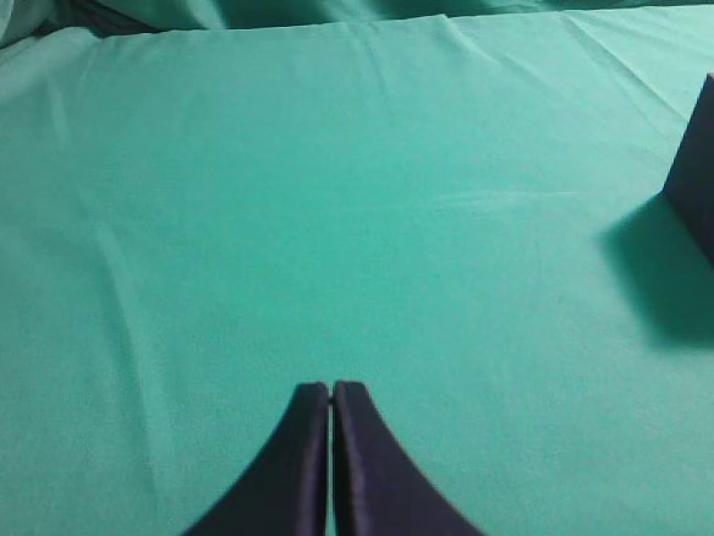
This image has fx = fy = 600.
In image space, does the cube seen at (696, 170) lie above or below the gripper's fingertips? Above.
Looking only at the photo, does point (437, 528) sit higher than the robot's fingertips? No.
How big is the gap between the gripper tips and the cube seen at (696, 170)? 12.9in.
